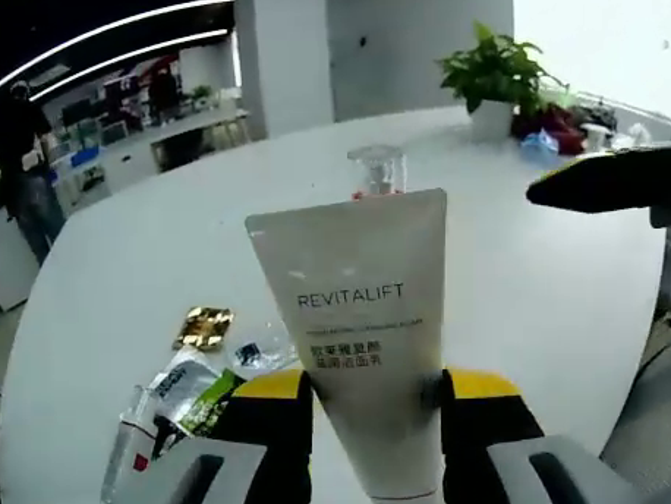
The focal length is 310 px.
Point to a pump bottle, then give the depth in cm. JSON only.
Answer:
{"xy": [377, 167], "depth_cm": 22.0}

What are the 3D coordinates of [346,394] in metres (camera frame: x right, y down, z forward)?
(0.003, 0.052, 0.104)

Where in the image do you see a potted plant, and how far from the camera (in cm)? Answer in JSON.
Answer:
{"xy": [498, 68], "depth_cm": 71.5}

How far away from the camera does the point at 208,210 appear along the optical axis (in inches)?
23.05

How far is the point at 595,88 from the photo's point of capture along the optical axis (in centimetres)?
127.4

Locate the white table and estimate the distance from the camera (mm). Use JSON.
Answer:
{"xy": [131, 274], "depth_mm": 424}

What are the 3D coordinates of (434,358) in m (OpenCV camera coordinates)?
(0.033, 0.037, 0.099)

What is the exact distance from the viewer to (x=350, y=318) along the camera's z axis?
0.095m

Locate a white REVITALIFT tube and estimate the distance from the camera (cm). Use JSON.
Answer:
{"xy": [366, 331], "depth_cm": 9.6}

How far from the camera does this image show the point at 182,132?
195.9 centimetres

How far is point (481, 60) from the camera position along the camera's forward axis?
736 mm

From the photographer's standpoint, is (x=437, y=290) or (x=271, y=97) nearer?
(x=437, y=290)

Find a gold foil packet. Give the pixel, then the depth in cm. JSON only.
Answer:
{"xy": [202, 323], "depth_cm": 32.4}

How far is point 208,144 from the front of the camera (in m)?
2.839

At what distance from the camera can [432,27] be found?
6.623 ft

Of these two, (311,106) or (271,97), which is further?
(311,106)

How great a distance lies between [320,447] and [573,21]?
2.466 m

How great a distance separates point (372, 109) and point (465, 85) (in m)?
2.411

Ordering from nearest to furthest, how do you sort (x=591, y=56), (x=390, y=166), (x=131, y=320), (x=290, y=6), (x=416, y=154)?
(x=390, y=166)
(x=131, y=320)
(x=416, y=154)
(x=591, y=56)
(x=290, y=6)

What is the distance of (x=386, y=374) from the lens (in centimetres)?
9.9

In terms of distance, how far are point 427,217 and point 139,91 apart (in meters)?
5.016
